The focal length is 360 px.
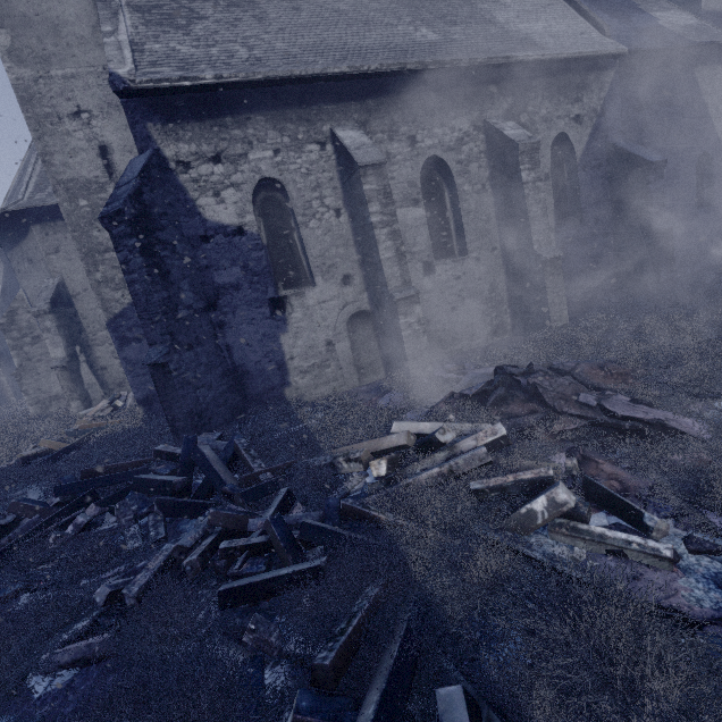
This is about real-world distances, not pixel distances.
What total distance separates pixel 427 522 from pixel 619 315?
9098 millimetres

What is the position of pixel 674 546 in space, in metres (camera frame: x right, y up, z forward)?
(2.70, -1.60, 3.13)

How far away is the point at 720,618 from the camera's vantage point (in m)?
2.55

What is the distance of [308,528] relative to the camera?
150 inches

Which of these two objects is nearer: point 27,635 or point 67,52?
point 27,635

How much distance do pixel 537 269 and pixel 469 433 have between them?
6.38m

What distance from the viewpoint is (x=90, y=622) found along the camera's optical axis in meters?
3.69

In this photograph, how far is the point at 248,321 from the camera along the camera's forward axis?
8587 mm

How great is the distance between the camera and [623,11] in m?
12.8

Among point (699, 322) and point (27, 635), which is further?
point (699, 322)

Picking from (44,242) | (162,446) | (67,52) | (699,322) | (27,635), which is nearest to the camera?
(27,635)

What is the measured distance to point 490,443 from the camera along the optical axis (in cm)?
459

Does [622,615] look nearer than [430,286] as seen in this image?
Yes

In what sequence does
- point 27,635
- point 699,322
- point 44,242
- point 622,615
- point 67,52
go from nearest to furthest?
1. point 622,615
2. point 27,635
3. point 699,322
4. point 67,52
5. point 44,242

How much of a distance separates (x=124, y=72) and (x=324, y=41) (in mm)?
4606

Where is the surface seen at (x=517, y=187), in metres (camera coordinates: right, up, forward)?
(4.04, 4.47, 9.40)

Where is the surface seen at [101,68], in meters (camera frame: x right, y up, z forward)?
(-6.39, 7.20, 8.94)

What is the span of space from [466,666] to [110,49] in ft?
36.6

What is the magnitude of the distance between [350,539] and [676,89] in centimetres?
1741

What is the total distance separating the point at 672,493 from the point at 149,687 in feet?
15.9

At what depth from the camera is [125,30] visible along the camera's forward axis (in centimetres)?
761

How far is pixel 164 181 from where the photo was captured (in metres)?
7.44

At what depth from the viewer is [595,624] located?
2.44 metres
